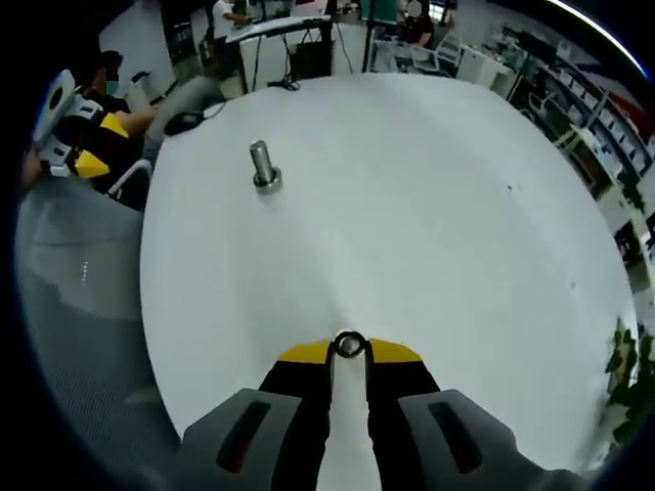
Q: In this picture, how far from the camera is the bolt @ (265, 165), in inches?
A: About 8.7 in.
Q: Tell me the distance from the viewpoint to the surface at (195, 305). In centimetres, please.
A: About 18.4 cm.
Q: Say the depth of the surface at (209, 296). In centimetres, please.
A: About 19.1 cm.
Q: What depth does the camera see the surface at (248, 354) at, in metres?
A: About 0.169 m.
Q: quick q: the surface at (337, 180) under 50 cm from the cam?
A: Yes.
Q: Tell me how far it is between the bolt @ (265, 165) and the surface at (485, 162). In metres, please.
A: About 0.364 m.
